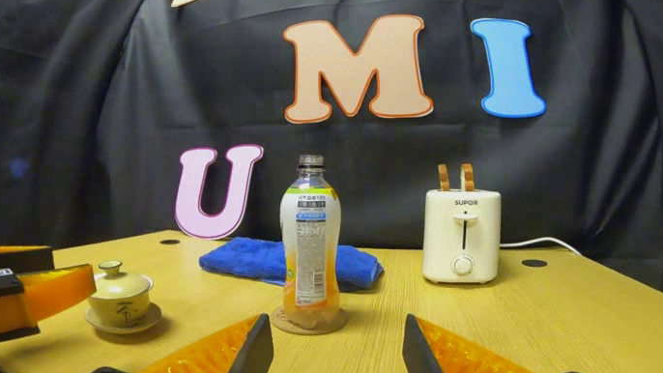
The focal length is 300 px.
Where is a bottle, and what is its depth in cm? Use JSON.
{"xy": [312, 203], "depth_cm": 30.5}
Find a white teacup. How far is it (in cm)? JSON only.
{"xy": [123, 295], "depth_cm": 23.6}
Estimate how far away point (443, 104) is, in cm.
71.6
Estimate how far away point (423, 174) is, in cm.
75.1
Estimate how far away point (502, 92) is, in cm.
67.1
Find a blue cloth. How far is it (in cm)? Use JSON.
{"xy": [247, 256], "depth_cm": 55.3}
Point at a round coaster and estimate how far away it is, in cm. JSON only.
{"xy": [282, 322], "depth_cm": 33.6}
